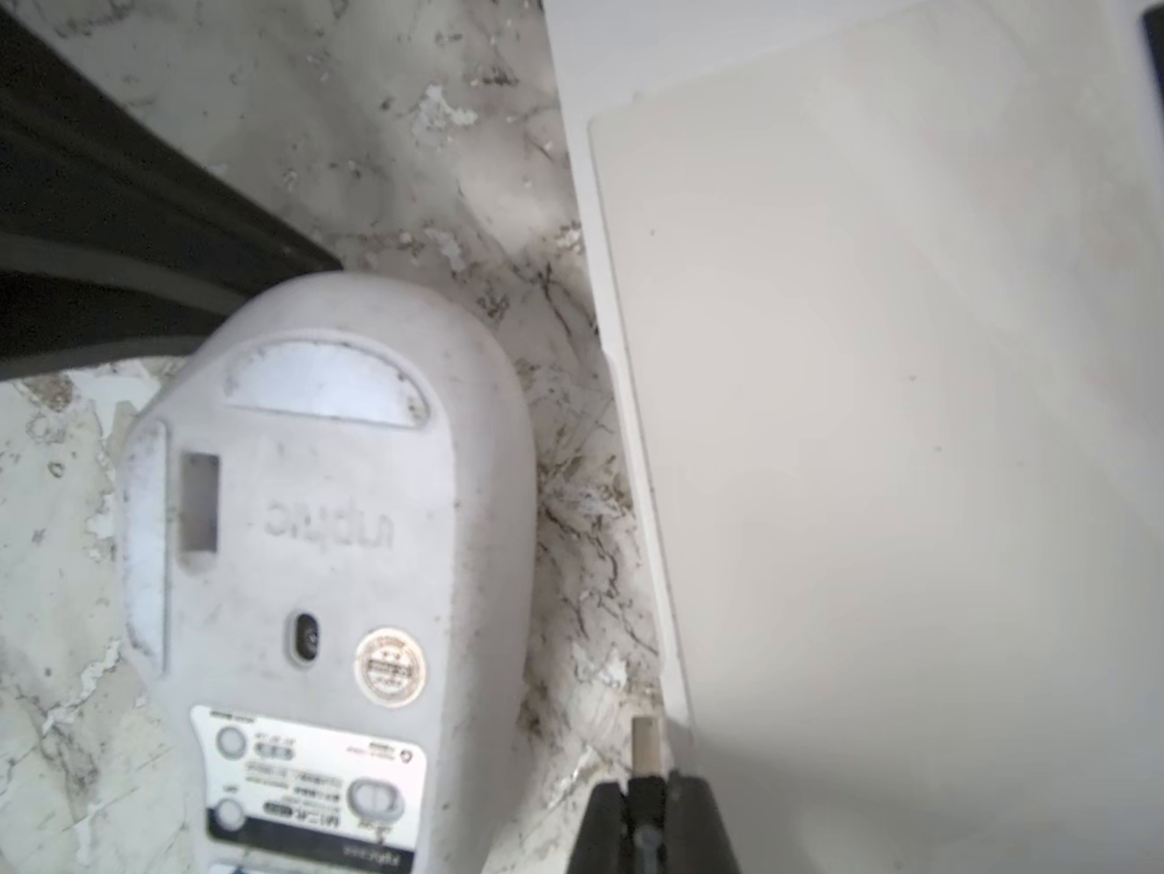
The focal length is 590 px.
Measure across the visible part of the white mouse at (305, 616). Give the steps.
True span ≈ 6.5 cm
Opposite edges: (125, 614), (528, 619)
Span in the image = √((528 - 125)² + (619 - 614)²) = 403 px
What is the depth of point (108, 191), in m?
0.08
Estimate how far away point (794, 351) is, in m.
0.10
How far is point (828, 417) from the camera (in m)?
0.10
